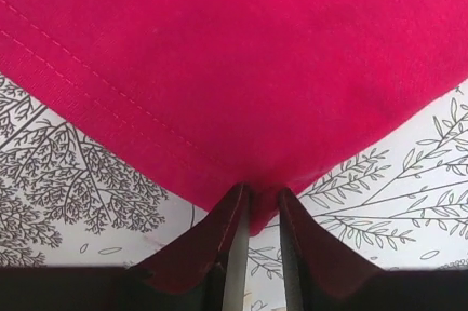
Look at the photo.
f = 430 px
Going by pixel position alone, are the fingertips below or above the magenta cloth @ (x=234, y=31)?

below

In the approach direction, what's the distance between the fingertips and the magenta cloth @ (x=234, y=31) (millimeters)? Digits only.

18

